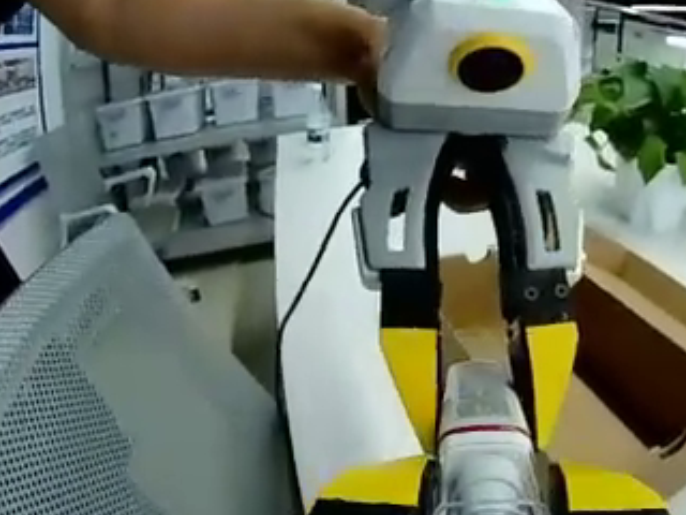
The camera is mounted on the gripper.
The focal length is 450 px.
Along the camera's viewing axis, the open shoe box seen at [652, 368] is 296 millimetres out.
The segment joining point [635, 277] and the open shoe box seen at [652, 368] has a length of 224 millimetres.
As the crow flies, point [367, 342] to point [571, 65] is 390 millimetres.
